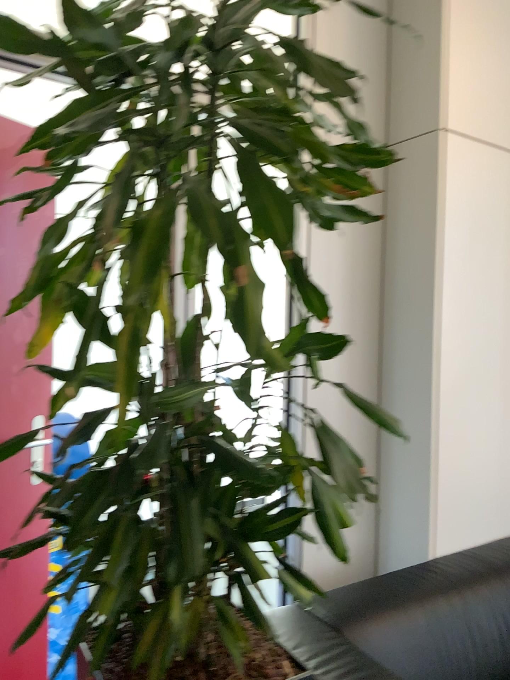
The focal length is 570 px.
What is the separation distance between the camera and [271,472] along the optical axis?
1197 millimetres

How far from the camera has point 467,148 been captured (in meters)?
2.06

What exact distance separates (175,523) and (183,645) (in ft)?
0.71

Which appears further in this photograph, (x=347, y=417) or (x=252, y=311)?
(x=347, y=417)

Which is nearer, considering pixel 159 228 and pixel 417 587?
pixel 159 228

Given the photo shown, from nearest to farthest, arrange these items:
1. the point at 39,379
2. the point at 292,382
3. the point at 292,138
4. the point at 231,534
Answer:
1. the point at 292,138
2. the point at 231,534
3. the point at 292,382
4. the point at 39,379

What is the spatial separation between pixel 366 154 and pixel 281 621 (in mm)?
1174

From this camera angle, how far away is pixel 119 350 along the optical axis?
2.94 ft

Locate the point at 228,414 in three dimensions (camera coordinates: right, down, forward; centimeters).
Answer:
(-6, 18, 130)

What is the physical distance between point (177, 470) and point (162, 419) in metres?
0.11

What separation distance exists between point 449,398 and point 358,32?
1372 mm

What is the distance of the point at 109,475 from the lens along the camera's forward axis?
938 mm

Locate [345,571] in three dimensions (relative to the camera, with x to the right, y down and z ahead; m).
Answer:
(0.33, 0.85, 2.07)

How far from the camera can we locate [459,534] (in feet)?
6.90

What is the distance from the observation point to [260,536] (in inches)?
42.0

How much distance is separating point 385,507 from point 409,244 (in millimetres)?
978

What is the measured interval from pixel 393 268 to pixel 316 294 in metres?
0.91

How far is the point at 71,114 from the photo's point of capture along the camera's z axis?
1.00m

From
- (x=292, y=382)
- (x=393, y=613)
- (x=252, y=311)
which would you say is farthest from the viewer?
(x=292, y=382)

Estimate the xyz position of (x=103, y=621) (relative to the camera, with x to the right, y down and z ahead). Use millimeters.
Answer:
(-286, 532, 1062)

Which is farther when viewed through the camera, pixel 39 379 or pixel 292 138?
pixel 39 379

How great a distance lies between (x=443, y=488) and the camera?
6.64ft

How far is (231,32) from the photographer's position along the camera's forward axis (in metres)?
1.04
